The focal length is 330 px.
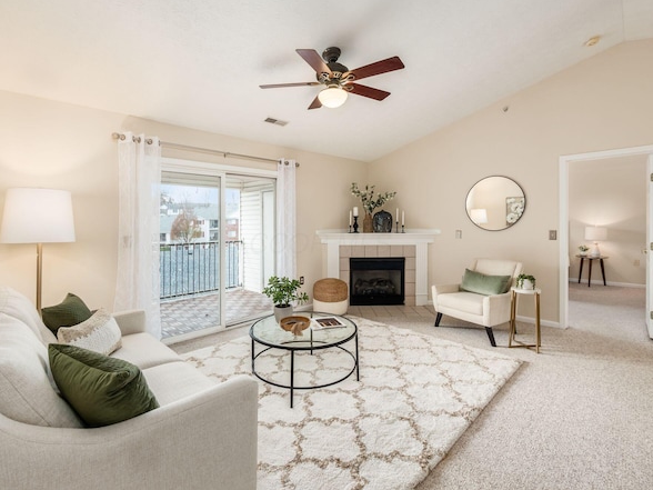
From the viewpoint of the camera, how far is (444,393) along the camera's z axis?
2.48 meters

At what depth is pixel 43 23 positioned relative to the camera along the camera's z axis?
2.03 m

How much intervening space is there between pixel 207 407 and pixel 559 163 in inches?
178

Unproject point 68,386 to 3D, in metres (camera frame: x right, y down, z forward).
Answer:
(-0.92, 0.50, 1.15)

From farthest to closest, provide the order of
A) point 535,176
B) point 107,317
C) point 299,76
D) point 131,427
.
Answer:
1. point 535,176
2. point 299,76
3. point 107,317
4. point 131,427

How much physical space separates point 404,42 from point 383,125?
162 cm

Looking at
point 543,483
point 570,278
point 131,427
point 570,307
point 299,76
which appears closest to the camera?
point 131,427

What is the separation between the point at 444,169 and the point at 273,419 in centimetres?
420

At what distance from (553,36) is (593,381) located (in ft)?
10.3

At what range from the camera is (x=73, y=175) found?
9.40ft

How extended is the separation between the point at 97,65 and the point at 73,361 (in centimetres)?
232

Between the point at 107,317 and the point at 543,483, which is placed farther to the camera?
the point at 107,317

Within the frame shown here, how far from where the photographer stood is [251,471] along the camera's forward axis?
1.44m

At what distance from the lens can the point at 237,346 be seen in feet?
11.2

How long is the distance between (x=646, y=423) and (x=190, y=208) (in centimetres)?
437

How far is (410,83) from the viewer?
11.6 feet

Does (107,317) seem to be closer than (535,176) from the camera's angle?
Yes

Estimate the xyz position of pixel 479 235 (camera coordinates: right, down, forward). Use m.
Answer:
(2.14, -0.14, 4.68)

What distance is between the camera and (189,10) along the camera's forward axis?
2.15m

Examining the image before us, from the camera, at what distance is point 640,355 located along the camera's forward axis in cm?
323

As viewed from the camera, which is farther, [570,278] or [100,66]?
[570,278]

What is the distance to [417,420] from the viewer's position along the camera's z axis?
84.3 inches

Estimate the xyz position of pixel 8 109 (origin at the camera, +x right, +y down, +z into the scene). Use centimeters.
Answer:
(-250, -106, 253)
